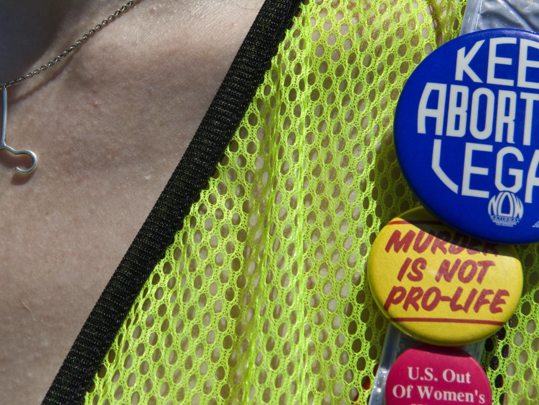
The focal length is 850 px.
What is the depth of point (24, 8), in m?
0.287
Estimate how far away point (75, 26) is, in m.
0.280
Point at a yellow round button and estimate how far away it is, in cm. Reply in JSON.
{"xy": [442, 280], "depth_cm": 20.4}
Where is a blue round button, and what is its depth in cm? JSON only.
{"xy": [507, 136], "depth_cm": 20.5}
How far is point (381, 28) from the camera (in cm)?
23.3
